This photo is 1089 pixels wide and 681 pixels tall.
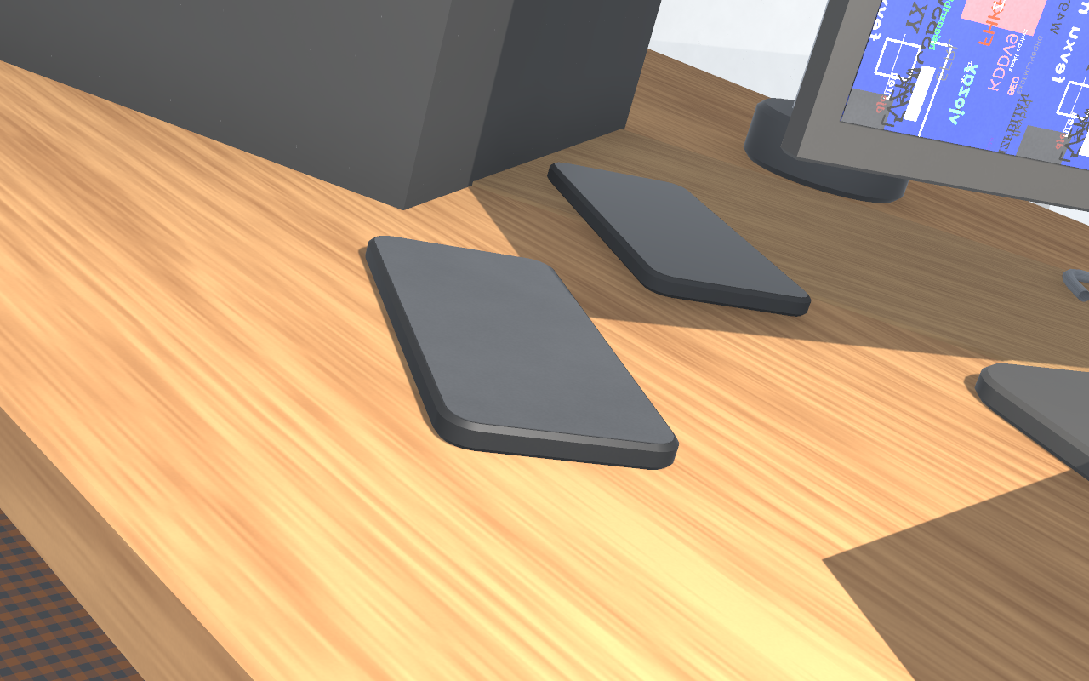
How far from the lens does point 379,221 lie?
1.663ft

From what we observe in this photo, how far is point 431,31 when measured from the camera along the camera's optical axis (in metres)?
0.505

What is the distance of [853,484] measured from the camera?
15.39 inches

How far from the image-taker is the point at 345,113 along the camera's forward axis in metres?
0.527

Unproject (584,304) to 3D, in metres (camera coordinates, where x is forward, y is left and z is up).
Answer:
(0.480, -0.014, 0.013)

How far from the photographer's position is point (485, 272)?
1.500 ft

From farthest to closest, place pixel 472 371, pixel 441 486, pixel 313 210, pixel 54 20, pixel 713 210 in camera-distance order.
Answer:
1. pixel 713 210
2. pixel 54 20
3. pixel 313 210
4. pixel 472 371
5. pixel 441 486

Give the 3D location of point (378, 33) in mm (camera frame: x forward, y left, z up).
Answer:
(513, 65, 119)

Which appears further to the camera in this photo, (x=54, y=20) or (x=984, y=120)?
(x=54, y=20)

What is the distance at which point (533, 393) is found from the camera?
1.216 ft

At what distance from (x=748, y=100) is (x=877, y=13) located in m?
0.733

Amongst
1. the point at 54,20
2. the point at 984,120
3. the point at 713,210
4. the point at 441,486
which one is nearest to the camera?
the point at 441,486

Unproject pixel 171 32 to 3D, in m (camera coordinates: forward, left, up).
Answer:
(0.546, 0.154, 0.127)

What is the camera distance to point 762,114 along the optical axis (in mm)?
803

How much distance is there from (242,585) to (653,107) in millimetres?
684

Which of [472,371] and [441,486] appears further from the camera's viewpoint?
[472,371]

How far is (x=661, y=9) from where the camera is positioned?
390.0 centimetres

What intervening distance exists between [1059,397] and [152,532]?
34.9cm

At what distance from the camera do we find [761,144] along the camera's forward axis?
31.51 inches

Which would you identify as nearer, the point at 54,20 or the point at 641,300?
the point at 641,300

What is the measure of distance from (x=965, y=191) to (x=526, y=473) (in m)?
0.658

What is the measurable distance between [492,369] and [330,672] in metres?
0.146

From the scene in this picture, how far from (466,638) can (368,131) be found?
0.985 ft
